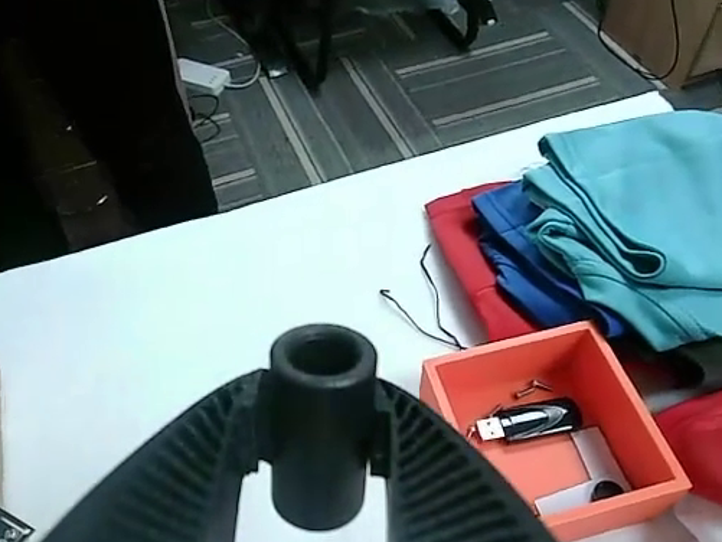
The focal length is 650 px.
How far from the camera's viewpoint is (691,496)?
328 mm

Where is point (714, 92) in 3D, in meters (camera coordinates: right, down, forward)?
(0.826, -0.416, 1.572)

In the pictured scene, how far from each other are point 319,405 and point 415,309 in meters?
0.318

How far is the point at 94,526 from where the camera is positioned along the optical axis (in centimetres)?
8.8

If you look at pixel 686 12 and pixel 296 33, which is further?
pixel 296 33

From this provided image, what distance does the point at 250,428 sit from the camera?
0.405 ft

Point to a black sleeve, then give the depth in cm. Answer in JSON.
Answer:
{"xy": [323, 457], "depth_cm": 12.6}

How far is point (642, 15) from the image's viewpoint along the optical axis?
1.591 metres

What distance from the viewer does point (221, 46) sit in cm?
172.5

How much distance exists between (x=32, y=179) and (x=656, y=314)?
937mm

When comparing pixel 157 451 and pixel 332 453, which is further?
pixel 332 453

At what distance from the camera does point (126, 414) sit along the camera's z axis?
39.2cm

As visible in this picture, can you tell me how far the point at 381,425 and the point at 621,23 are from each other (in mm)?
1772

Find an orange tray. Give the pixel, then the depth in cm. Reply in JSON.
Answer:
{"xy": [568, 447], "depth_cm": 36.9}

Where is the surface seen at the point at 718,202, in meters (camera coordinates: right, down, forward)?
(0.221, -0.042, 0.413)

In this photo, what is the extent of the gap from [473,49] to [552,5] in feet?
0.950

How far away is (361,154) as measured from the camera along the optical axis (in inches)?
58.10

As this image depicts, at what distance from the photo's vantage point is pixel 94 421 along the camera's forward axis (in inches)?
15.33

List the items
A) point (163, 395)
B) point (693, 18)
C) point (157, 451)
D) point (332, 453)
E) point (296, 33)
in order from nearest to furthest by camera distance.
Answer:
point (157, 451) < point (332, 453) < point (163, 395) < point (693, 18) < point (296, 33)
